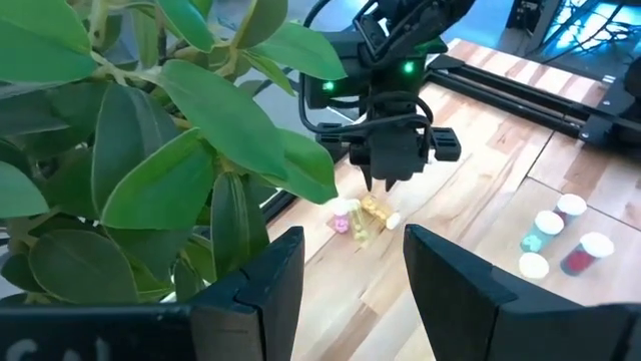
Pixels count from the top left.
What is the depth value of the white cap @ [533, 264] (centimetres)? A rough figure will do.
about 34 centimetres
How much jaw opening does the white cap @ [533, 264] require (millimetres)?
about 29 millimetres
